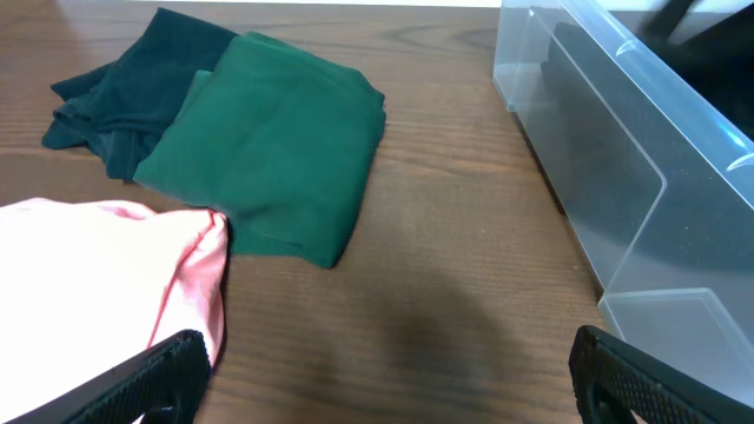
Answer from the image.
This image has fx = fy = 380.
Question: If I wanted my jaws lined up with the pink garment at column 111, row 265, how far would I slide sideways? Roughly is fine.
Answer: 14 cm left

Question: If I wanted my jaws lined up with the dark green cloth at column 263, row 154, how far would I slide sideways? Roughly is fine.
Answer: 7 cm left

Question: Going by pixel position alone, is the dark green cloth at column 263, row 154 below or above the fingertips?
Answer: above

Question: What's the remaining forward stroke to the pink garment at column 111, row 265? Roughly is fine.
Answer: 10 cm

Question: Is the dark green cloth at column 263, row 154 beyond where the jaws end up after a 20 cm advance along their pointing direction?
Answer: nope

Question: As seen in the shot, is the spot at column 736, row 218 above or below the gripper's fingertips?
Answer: above

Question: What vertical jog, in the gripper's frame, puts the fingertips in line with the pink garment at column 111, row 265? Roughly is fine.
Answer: 4 cm down

